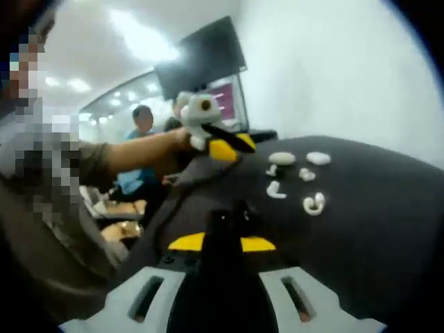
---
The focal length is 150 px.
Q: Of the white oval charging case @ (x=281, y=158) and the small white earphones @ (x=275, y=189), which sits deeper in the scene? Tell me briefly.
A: The more distant is the white oval charging case.
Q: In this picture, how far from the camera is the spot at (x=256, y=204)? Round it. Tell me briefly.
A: It's roughly 7 inches from the lens.
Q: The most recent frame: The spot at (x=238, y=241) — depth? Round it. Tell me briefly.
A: The depth is 4 inches.
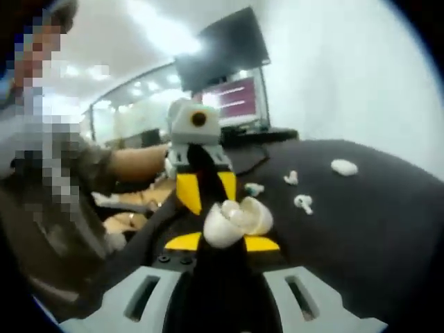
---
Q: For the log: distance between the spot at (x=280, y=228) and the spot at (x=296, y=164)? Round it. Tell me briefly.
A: Looks like 9 inches.
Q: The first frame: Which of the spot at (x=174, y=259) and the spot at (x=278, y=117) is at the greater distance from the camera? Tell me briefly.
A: It's the spot at (x=278, y=117).
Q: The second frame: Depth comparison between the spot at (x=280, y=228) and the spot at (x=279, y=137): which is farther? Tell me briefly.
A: The spot at (x=279, y=137) is deeper.
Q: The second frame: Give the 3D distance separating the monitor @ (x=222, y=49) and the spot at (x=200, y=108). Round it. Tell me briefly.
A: Around 27 inches.
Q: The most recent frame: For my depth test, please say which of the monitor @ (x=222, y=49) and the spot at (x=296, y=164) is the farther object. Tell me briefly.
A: The monitor @ (x=222, y=49) is further away.
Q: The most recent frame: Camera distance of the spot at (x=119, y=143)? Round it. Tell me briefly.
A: Depth: 76 inches.
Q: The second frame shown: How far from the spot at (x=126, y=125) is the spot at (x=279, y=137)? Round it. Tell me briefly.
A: Just about 126 inches.
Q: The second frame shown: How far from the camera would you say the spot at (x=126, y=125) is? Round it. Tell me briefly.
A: 110 inches from the camera.
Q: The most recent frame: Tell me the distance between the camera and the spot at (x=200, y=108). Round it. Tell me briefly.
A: Its depth is about 8 inches.
